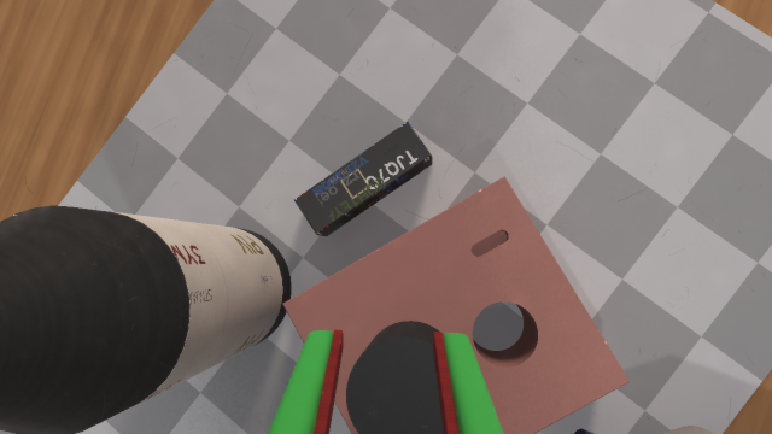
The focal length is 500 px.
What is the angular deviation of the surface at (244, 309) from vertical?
Approx. 0°.

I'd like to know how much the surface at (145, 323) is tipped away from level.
Approx. 62°.

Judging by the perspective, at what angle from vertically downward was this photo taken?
Approx. 7°.

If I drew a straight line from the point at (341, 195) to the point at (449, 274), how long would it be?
Approx. 6.3 centimetres.

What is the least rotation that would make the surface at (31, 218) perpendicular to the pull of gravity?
Approx. 62°.

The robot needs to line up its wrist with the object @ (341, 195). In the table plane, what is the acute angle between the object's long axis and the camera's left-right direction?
Approx. 34°.

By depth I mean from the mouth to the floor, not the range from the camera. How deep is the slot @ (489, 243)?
Approx. 0.5 centimetres.

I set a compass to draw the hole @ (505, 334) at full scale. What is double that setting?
Approx. 2.8 centimetres.

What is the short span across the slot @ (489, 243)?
Approx. 0.6 centimetres.

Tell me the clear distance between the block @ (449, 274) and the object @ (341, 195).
Approx. 2.1 centimetres.

